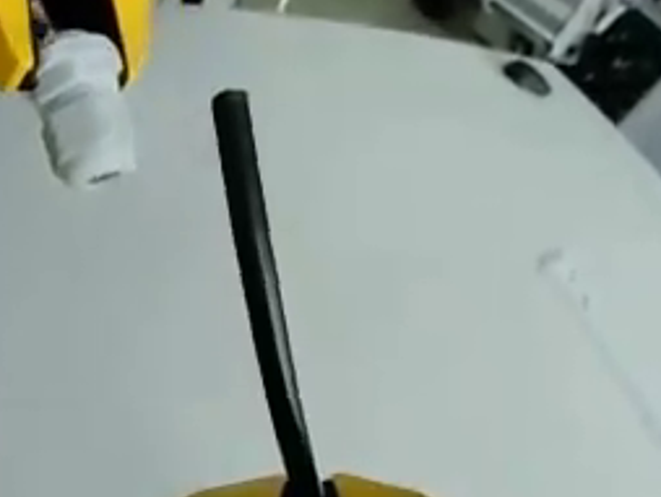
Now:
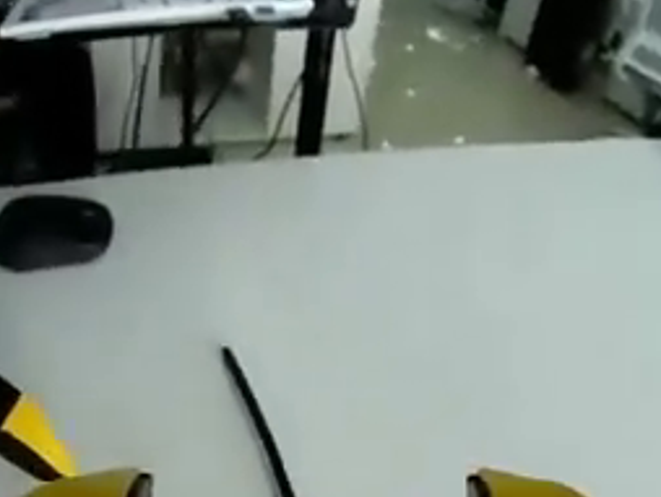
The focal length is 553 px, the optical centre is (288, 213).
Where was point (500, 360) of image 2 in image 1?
[322, 152]
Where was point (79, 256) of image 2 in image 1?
hidden
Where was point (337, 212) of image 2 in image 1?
[211, 45]
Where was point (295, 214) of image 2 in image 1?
[180, 42]
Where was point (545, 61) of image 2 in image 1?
out of view
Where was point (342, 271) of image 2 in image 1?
[212, 81]
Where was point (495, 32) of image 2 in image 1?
out of view
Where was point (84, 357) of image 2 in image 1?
[26, 112]
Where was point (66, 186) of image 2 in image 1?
hidden
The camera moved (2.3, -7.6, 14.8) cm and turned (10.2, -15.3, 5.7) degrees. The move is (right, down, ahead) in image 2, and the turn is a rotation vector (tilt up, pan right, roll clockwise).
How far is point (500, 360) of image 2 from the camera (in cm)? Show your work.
Same point in image 1: (322, 152)
Lens distortion: too large to triangulate
Depth by eye ≈ 34.5 cm
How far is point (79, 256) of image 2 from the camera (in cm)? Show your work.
Same point in image 1: hidden, so can't triangulate
Depth by eye ≈ 37.4 cm
